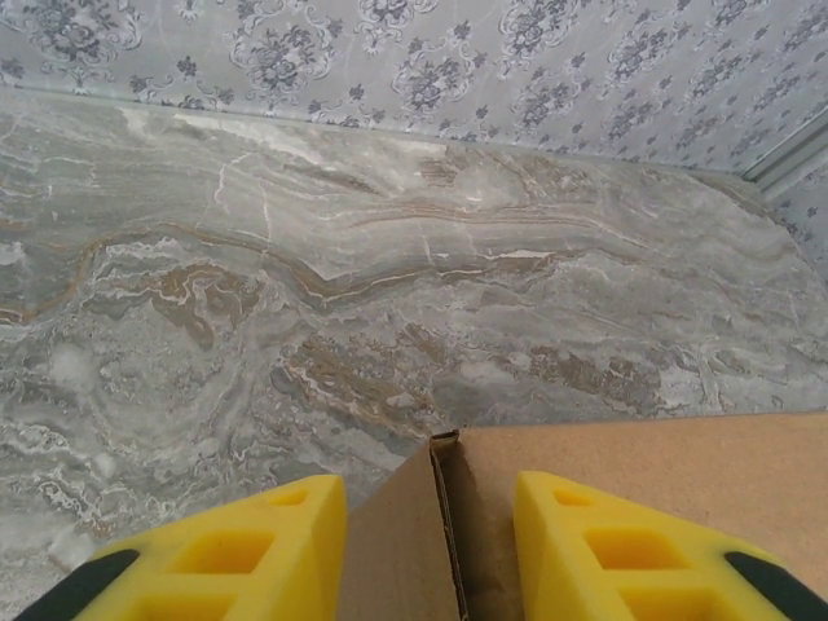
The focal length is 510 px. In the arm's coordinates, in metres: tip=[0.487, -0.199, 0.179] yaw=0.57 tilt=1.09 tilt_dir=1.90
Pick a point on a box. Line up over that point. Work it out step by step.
Box: pixel (430, 555)
Spot straight below the gripper: (407, 512)
Error right in the picture ≈ 0.006 m
Error up in the picture ≈ -0.007 m
Picture right, in the arm's axes = (cos(yaw), sin(yaw)) = (cos(0.57), sin(0.57)) = (0.842, 0.540)
Picture up, in the arm's axes = (-sin(yaw), cos(yaw)) = (-0.540, 0.842)
Move = error right × picture right + error up × picture up = 0.006 × (0.842, 0.540) + (-0.007) × (-0.540, 0.842) = (0.009, -0.003) m
New position = tip + move = (0.487, -0.199) + (0.009, -0.003) = (0.496, -0.202) m
Length of the move = √(0.009² + (-0.003)²) = 0.009 m
Lined up before moving (within 0.02 m)? 0.009 < 0.02, so yes
